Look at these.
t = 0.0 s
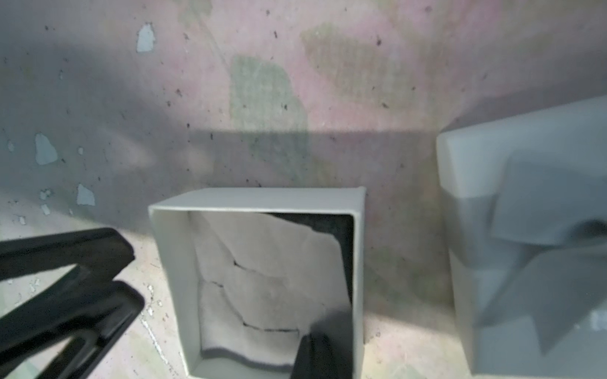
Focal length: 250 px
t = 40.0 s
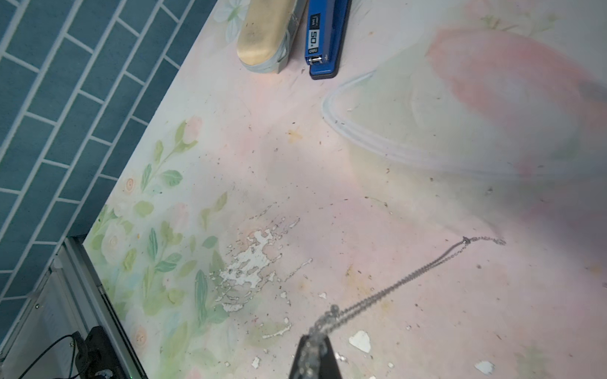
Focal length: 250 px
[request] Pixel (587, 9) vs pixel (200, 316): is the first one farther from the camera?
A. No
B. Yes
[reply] A.
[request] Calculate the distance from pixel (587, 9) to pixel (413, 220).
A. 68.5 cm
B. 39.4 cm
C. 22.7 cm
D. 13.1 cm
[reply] C.
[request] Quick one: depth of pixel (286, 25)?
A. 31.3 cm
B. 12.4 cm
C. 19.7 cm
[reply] A.
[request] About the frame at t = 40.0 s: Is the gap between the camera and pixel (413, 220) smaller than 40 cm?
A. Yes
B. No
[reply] A.
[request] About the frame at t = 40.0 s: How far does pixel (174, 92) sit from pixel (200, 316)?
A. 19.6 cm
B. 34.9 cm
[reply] B.
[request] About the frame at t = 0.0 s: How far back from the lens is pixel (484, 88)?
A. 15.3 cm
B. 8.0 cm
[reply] B.
